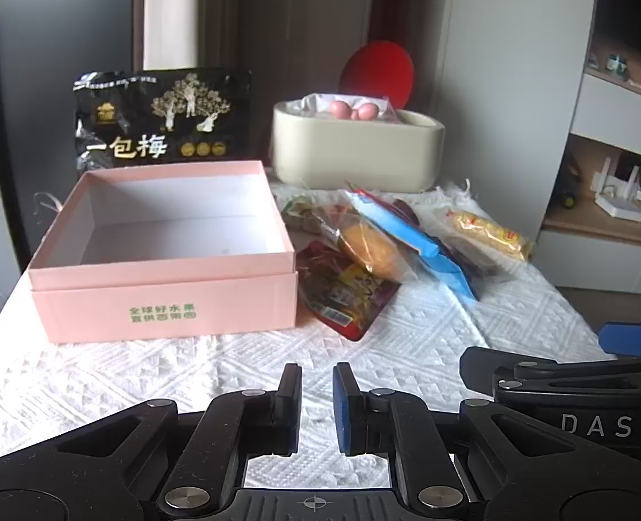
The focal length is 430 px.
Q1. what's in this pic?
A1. A black gripper faces a table with a white textured cloth, holding an open pink box, a cream container and several packaged snacks.

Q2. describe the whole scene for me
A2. A table covered in a white patterned cloth holds an open, empty pink box, a cream container with a white liner and pinkish round items, and a pile of snack packets. A large black bag with Chinese writing stands behind the box. Black gripper jaws are in the foreground, and there are pale cabinets and shelves in the background.

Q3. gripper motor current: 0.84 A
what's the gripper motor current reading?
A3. The gripper motor current is 0.84 A.

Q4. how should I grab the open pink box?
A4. Pinch one of its side walls gently so the box doesn't crush or bend.

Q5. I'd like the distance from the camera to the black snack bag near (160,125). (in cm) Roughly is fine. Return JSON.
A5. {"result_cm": 51}

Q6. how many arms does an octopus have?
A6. Eight arms

